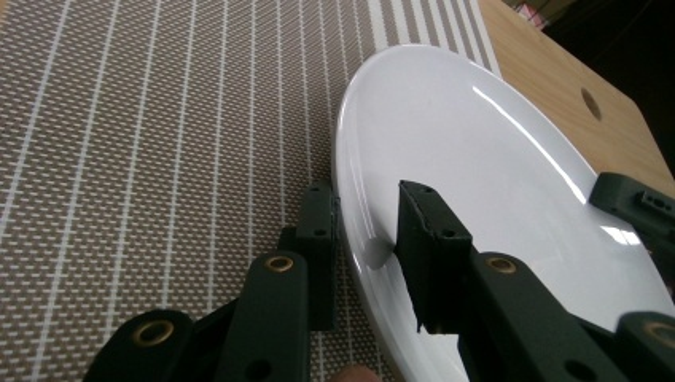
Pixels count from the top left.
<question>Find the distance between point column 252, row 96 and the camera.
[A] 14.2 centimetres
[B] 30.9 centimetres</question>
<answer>A</answer>
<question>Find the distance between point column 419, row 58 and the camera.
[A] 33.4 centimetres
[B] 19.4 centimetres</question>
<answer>B</answer>
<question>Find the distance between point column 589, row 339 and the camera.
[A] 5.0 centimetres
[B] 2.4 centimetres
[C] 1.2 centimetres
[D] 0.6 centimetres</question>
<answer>A</answer>
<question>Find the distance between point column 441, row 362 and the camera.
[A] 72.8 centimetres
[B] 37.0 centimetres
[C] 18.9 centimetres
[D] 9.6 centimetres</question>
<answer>D</answer>
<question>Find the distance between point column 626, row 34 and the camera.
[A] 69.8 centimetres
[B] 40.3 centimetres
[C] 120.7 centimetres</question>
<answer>C</answer>
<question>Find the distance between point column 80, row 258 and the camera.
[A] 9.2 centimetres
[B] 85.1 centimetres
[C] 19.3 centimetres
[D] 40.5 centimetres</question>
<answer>A</answer>
